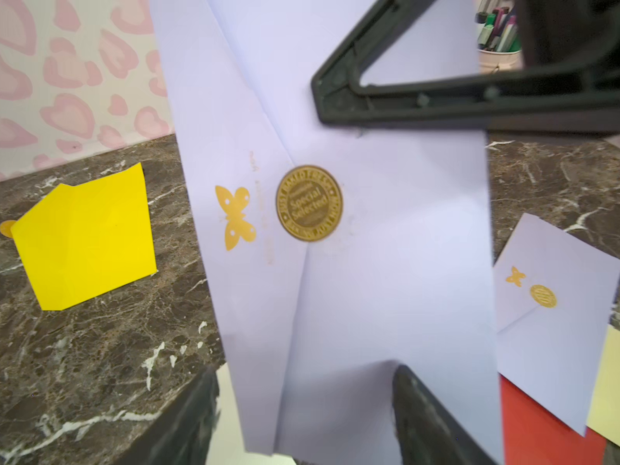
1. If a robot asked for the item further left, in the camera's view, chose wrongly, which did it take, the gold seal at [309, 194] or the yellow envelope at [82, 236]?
The gold seal
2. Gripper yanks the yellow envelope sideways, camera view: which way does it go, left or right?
Right
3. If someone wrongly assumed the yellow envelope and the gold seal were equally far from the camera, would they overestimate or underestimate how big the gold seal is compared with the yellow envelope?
Overestimate
